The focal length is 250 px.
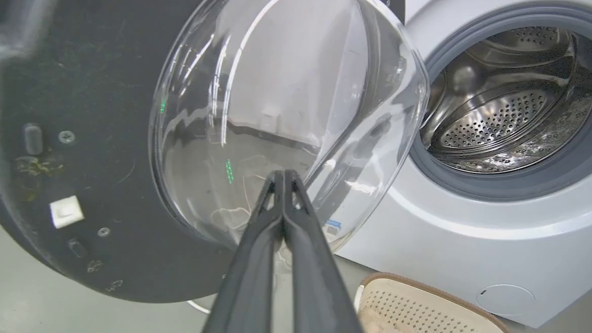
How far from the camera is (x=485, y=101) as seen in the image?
708 mm

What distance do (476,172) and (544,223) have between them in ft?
0.503

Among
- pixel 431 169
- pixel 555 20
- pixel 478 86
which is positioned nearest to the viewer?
pixel 555 20

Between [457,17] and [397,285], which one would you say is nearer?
[457,17]

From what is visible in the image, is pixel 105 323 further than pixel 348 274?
No

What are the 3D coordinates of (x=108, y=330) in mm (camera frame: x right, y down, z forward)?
(-394, 345, 494)

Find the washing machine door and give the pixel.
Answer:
(282, 89)

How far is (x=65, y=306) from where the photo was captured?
0.518m

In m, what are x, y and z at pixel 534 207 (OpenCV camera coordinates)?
(0.448, 0.076, 0.457)

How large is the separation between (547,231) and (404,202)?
26.0 cm

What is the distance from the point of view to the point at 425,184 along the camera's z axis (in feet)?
1.694

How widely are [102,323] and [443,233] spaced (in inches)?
29.72

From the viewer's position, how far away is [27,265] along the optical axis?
578mm

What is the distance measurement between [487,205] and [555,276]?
211mm

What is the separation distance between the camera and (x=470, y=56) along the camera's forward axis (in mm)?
657

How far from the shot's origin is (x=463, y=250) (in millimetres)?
534

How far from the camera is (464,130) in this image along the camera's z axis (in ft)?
2.505

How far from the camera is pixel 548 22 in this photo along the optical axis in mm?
332
